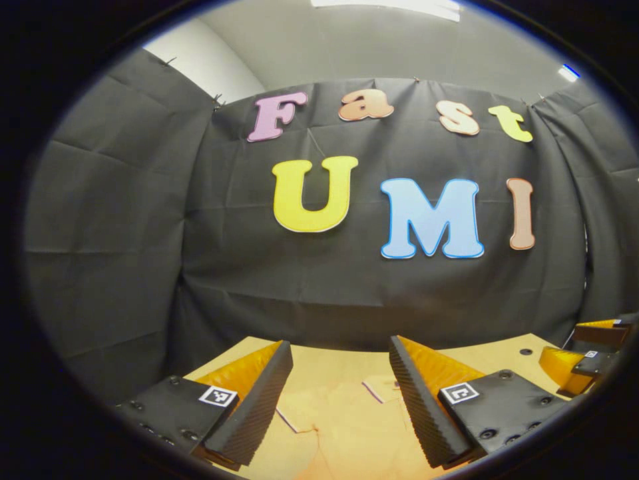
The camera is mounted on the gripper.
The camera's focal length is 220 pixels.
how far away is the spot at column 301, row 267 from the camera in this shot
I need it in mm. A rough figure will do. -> 812
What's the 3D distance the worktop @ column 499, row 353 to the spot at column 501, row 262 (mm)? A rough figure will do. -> 399
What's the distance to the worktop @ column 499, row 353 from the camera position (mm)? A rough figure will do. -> 435
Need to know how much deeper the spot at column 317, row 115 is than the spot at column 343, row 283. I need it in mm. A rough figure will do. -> 206
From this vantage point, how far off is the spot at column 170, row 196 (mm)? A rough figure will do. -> 932
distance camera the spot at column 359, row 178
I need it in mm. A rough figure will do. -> 832
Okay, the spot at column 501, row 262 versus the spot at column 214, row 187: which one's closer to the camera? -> spot at column 501, row 262
